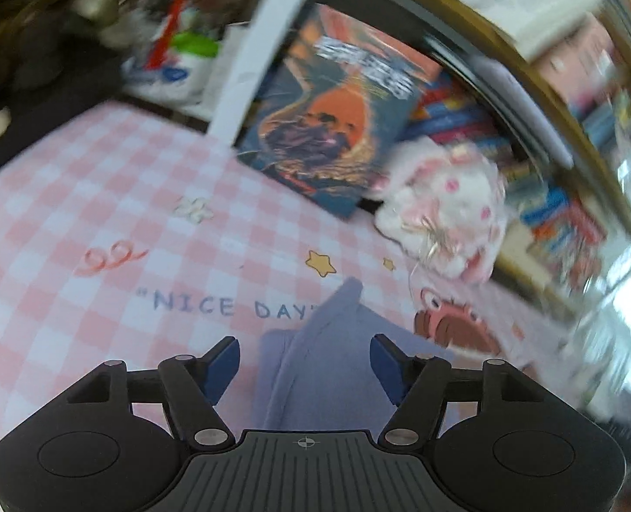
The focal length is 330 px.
Operator: I'd like to know how much farther the point at 252,95 is than the point at 143,363 from where the camera is. I need it in millimeters. Number only.
Robot: 182
Operator: I'd like to know which is nearer the camera: the point at 326,475 or the point at 318,168.
Robot: point at 326,475
Operator: How far off is the point at 252,95 from the book at pixel 336,107 in millimeters? Number only.
Robot: 104
Operator: Straight-line distance, the point at 209,310 to the point at 75,344 in millimeters? Number only.
Robot: 101
Operator: From the point at 143,363, how far is the point at 525,59 in millimeters? Number only.
Robot: 499
Operator: camera to the book at pixel 336,107 distance pls
I need it in millimeters. Number only.
Robot: 347
Operator: I'd like the distance from the camera to the point at 75,344. I need it in millimeters. Number only.
Robot: 156
Operator: Quick check: how far is the point at 326,475 from the point at 318,168 in millimeters? Number only.
Robot: 358
